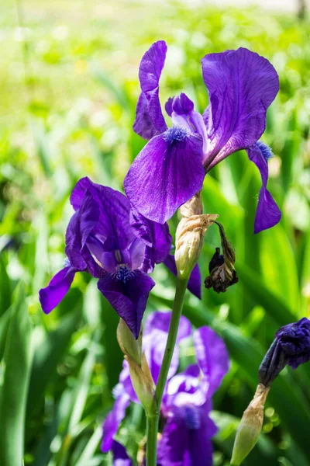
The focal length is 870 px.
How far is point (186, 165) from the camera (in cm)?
44.5
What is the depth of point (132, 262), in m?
0.511
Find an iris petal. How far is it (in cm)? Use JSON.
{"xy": [237, 99], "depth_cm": 46.9}
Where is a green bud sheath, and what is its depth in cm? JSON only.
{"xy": [249, 426], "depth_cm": 50.2}
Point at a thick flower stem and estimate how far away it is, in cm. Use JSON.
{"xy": [165, 372], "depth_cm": 48.3}
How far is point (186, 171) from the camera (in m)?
0.443
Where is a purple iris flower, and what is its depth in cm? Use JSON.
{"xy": [200, 132], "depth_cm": 48.9}
